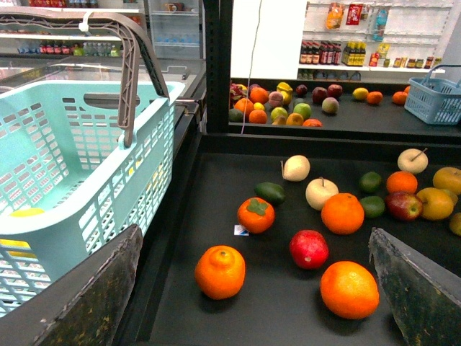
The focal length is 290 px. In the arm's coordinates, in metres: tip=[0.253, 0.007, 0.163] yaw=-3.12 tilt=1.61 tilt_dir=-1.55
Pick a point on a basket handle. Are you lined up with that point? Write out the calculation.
Basket handle: pixel (137, 43)
Going straight down, the gripper lands: below the picture
Error right in the picture ≈ -0.104 m
Error up in the picture ≈ 0.239 m
Picture right, in the arm's axes = (cos(yaw), sin(yaw)) = (cos(-3.12), sin(-3.12)) = (-1.000, -0.022)
Picture up, in the arm's axes = (-sin(yaw), cos(yaw)) = (0.022, -1.000)
Move = error right × picture right + error up × picture up = -0.104 × (-1.000, -0.022) + 0.239 × (0.022, -1.000) = (0.109, -0.237) m
Goal = tip + move = (0.253, 0.007) + (0.109, -0.237) = (0.362, -0.230) m
Distance to move = √(0.109² + (-0.237)²) = 0.261 m
Lined up (within 0.02 m)? 0.261 ≥ 0.02, so no
